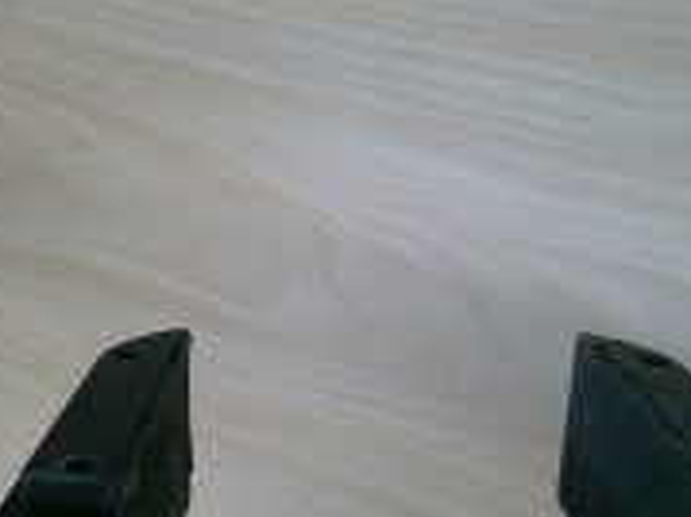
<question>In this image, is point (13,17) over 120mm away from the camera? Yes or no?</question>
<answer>yes</answer>
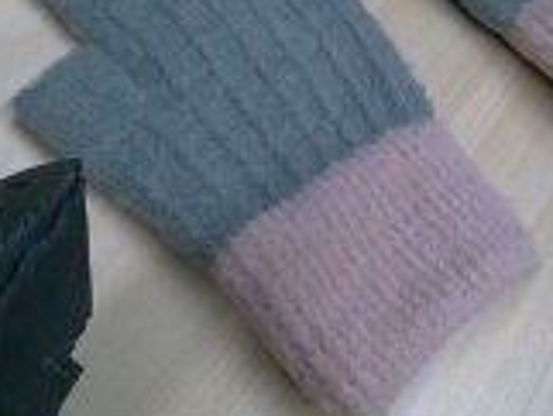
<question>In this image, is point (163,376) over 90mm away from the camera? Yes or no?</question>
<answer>yes</answer>
